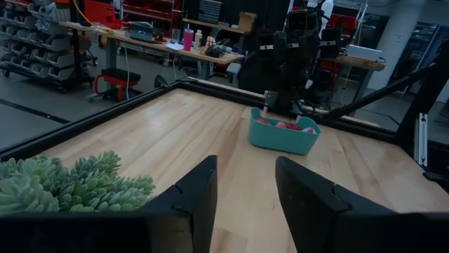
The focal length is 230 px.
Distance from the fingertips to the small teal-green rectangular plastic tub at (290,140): 39.7 cm.
